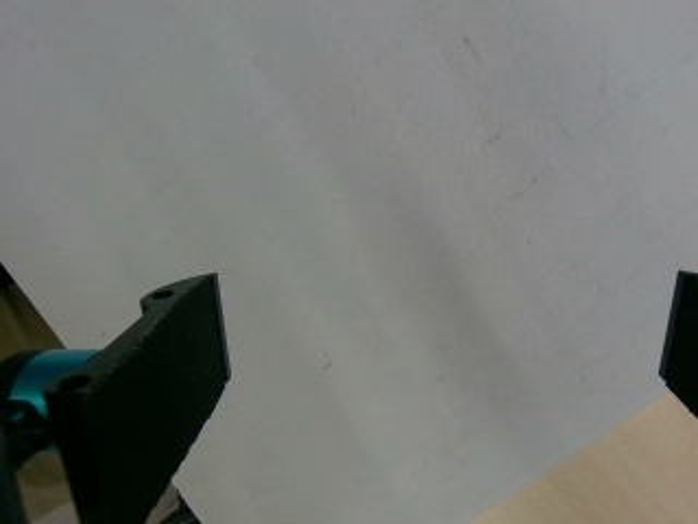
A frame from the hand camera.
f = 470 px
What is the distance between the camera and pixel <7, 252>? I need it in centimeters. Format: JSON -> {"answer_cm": 23.5}
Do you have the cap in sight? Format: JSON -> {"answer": false}
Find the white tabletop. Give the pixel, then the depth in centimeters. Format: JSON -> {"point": [389, 164], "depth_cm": 21.0}
